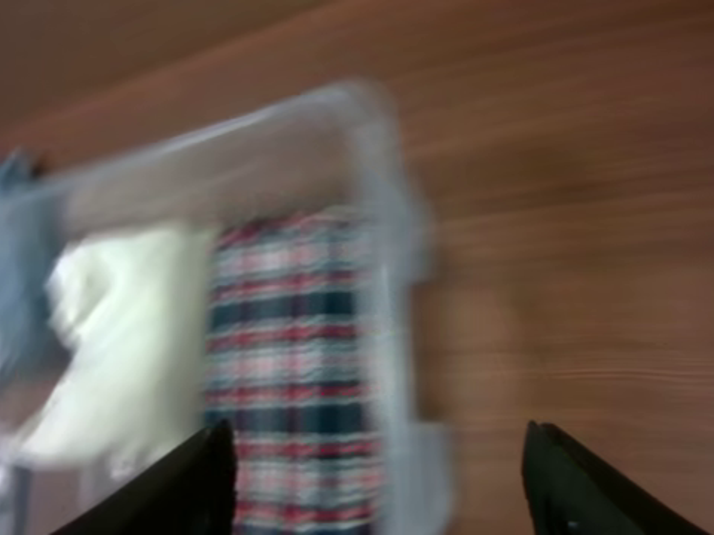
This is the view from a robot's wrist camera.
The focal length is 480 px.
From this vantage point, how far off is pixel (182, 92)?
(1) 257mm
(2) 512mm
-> (2) 512mm
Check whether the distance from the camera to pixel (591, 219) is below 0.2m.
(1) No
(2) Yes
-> (1) No
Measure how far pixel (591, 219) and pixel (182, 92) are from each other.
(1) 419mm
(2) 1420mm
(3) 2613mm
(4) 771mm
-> (1) 419mm
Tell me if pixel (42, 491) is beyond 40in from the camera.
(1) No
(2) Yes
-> (1) No
